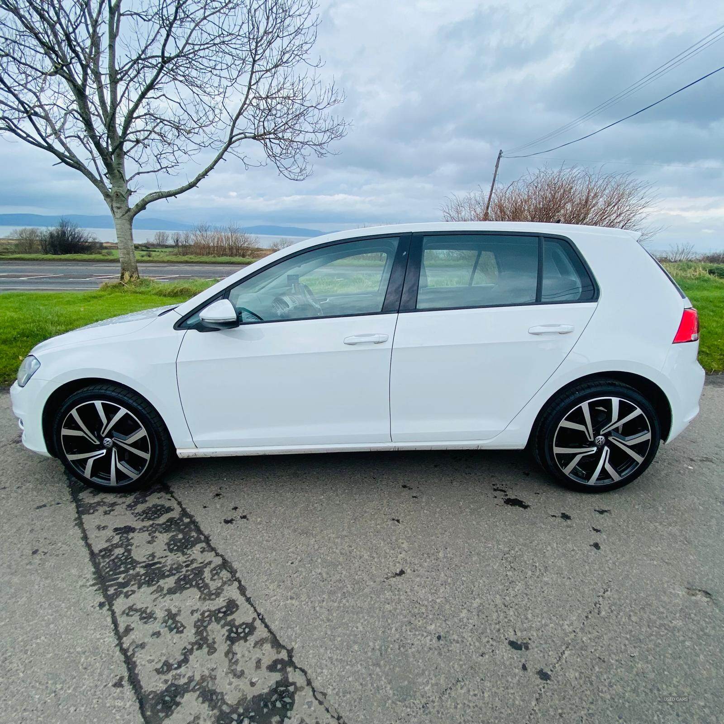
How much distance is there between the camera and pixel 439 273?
2.80 metres

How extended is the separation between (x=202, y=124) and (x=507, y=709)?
12.2 m

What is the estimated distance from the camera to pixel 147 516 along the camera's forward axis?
2650mm

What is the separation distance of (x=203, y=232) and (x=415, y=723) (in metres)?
32.3

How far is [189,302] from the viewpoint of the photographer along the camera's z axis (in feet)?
9.21

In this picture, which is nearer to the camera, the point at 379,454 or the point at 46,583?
the point at 46,583

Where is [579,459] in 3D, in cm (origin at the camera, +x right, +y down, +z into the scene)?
(140, 63, 280)

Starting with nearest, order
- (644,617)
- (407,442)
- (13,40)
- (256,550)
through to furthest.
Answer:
(644,617) < (256,550) < (407,442) < (13,40)

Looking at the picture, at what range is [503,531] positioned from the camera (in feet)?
8.16

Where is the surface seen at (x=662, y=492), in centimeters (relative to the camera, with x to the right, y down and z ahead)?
(199, 87, 288)

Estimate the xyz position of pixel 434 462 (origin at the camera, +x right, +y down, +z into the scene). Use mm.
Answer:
(545, 761, 3289)

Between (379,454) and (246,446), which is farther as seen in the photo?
(379,454)

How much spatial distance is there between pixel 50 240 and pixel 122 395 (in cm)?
3694

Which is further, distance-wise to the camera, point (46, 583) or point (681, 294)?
point (681, 294)

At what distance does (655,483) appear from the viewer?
2.99m

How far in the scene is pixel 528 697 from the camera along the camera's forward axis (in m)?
1.58

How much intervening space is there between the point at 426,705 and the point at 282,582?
859mm

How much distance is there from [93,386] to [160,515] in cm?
92

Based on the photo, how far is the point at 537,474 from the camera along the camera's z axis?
3.12 meters

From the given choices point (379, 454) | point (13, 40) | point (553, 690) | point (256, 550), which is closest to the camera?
point (553, 690)

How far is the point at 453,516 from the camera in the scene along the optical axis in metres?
2.63

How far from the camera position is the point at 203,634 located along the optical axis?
1.84m

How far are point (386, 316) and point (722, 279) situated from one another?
15.8 m
